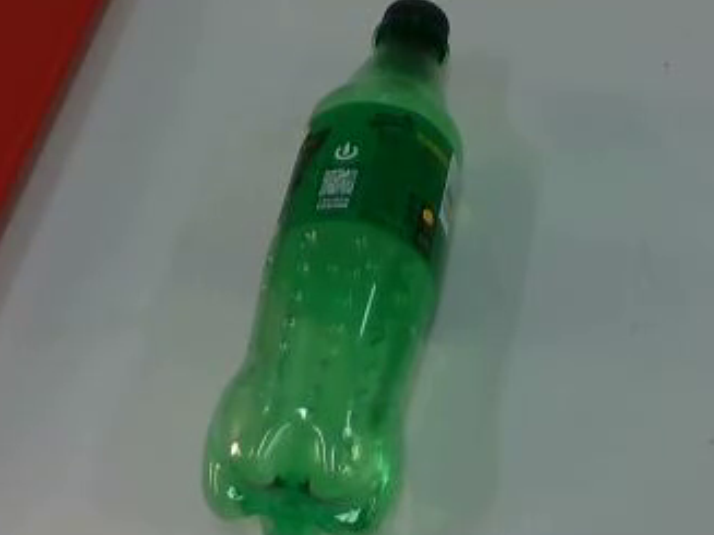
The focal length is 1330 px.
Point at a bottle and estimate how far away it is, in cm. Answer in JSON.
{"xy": [302, 455], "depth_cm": 40.9}
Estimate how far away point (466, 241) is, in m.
0.525
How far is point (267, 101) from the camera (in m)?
0.579
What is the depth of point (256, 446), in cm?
41.1
